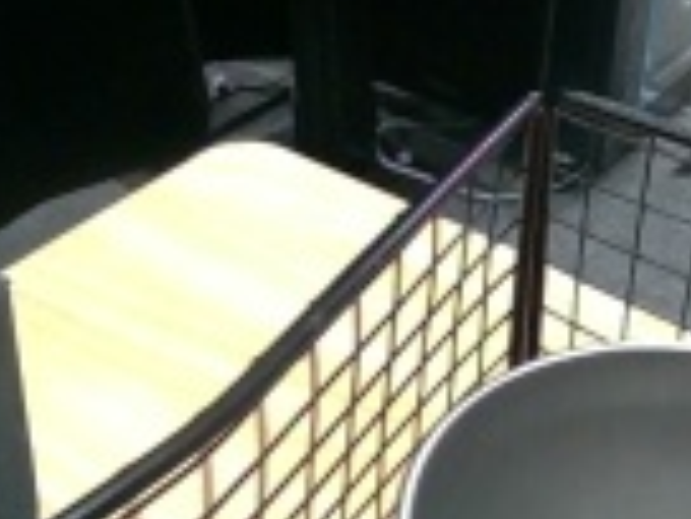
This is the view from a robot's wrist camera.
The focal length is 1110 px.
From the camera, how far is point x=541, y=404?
191 mm
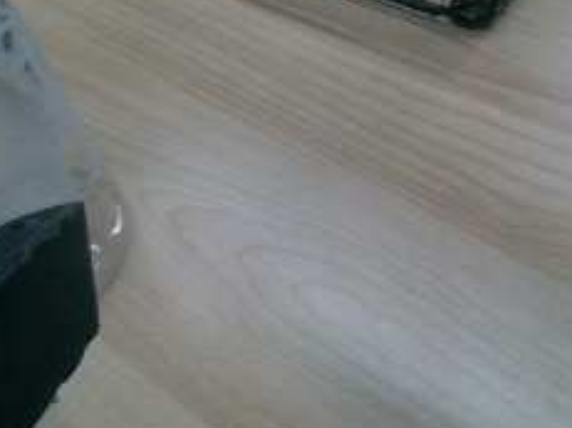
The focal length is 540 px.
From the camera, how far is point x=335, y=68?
218 mm
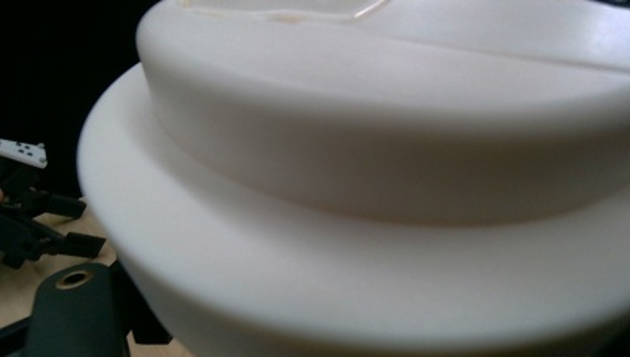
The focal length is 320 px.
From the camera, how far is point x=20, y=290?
321 mm
